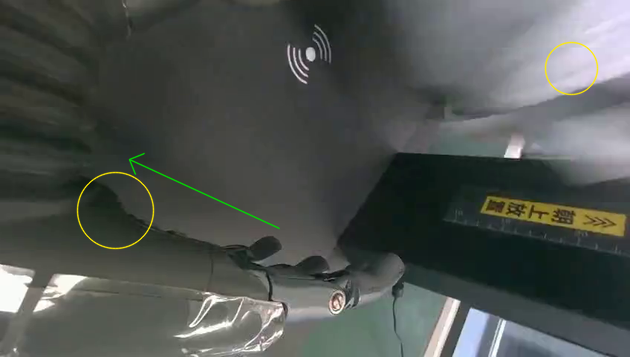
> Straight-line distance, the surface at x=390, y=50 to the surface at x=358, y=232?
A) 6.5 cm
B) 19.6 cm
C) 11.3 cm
B)
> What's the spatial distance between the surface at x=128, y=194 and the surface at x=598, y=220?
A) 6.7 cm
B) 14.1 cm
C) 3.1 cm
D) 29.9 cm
D)
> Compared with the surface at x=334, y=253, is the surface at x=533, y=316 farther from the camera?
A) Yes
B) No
B)
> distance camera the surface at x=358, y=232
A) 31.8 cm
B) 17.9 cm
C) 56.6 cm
A)
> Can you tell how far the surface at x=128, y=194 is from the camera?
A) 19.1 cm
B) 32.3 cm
A)
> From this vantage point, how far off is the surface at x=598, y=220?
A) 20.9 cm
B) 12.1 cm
A)
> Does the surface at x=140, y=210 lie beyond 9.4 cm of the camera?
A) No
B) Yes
B)
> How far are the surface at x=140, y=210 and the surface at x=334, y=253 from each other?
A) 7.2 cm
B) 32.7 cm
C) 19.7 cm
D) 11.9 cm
C)
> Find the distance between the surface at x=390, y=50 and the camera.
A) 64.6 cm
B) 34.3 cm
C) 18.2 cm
B)
